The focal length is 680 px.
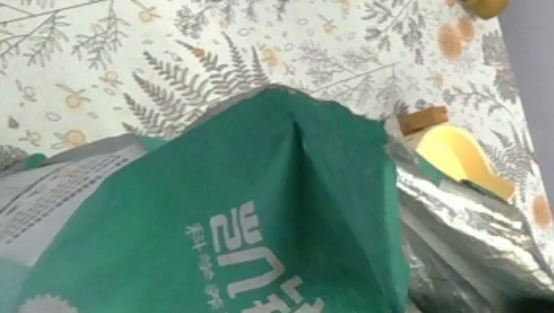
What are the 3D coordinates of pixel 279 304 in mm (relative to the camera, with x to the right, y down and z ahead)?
(1, 37, 169)

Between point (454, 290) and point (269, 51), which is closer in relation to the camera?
point (454, 290)

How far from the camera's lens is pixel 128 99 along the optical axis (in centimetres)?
50.4

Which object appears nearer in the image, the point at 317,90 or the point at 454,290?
the point at 454,290

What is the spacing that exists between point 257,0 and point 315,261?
0.46 metres

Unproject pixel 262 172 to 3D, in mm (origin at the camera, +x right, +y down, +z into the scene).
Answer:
(-3, 4, 166)

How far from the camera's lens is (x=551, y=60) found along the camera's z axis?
0.80m

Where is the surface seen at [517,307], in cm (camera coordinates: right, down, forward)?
(6.0, 3.8, 16.0)

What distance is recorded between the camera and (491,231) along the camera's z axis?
0.16m

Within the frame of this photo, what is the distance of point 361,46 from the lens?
2.162ft

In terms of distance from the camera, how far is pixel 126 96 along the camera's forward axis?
504 mm

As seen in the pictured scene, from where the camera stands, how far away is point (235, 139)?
0.17 m

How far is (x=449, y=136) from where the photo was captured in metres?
0.65

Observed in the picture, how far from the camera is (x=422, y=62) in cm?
71.0

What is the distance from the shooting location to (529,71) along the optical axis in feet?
2.72

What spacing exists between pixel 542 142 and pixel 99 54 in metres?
0.57

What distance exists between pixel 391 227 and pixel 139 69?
39.8cm

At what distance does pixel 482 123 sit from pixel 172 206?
2.075 feet

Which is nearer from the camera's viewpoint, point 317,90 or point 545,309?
point 545,309

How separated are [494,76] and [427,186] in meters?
0.68

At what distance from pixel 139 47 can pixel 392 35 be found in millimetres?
276
